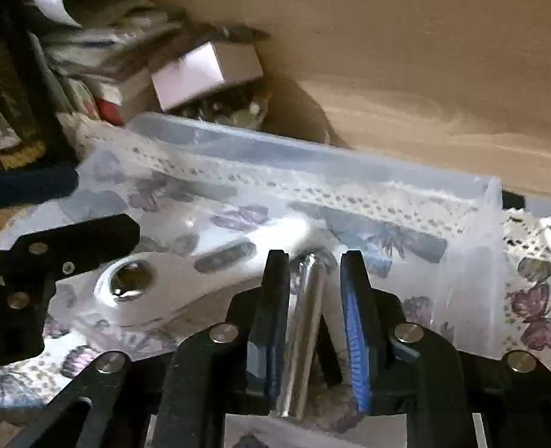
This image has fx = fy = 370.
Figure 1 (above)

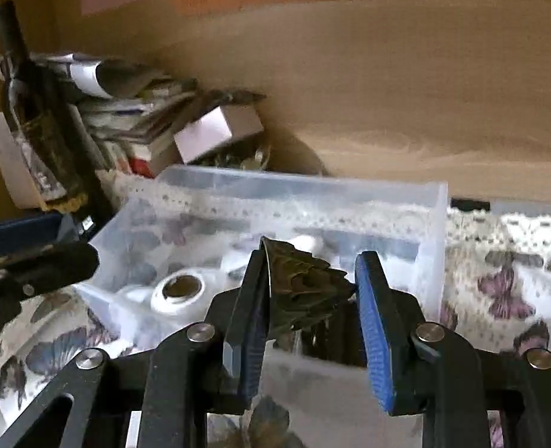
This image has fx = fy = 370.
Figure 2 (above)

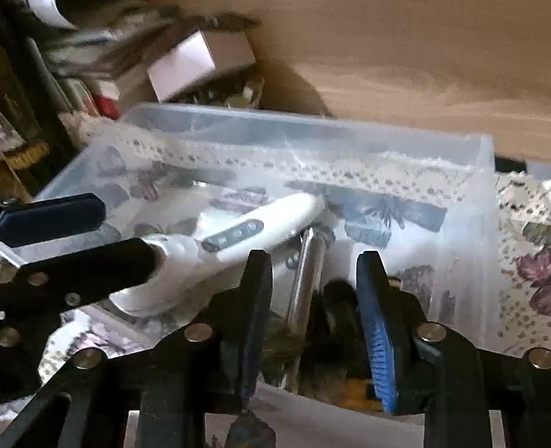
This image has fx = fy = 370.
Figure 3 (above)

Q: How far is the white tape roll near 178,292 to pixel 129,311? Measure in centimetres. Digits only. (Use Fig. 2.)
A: 5.3
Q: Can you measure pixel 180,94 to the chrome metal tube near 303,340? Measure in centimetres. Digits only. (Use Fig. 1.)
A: 23.8
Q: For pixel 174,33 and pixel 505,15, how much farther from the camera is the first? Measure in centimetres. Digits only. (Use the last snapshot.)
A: 6.8
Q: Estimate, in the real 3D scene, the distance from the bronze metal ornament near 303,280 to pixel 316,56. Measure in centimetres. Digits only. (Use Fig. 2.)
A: 28.1
